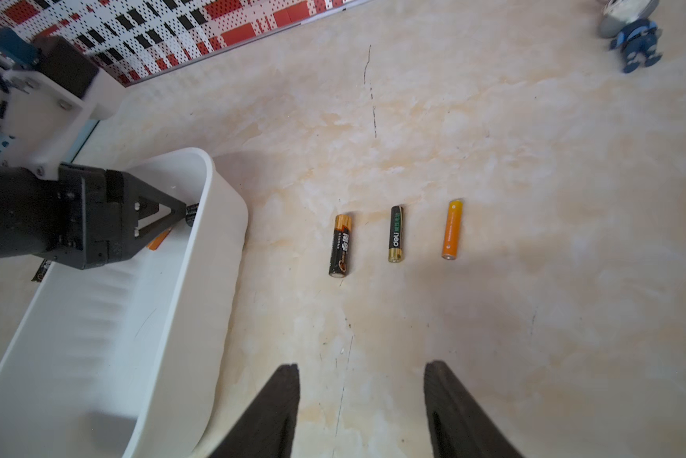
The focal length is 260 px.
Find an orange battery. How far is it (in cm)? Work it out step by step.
Location: (456, 204)
Endpoints: (448, 259), (457, 199)
Size in the image = √((457 − 448)² + (259 − 199)²) = 61 px
Physical size ≈ 4.5 cm
Depth = focal length × physical size ÷ size in the image = 260 × 4.5 ÷ 61 = 19.2 cm
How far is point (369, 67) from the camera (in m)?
0.322
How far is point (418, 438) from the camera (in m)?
0.162
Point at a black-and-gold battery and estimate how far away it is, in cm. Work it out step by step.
Location: (341, 242)
Endpoints: (337, 277), (345, 214)
Size in the image = √((345 − 337)² + (277 − 214)²) = 64 px
Physical size ≈ 5.1 cm
Depth = focal length × physical size ÷ size in the image = 260 × 5.1 ÷ 64 = 20.7 cm
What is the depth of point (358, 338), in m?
0.197
